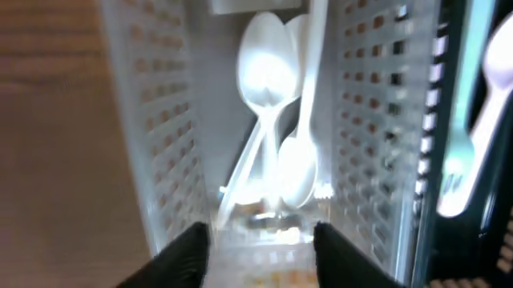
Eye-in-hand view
to point at the white spoon near x=498, y=65 how must the gripper move in left right and up down
Right 0.162 metres, up 0.044 metres
Along the gripper's axis, how far is the white spoon near x=498, y=65 ahead of the jaws?
0.109 metres
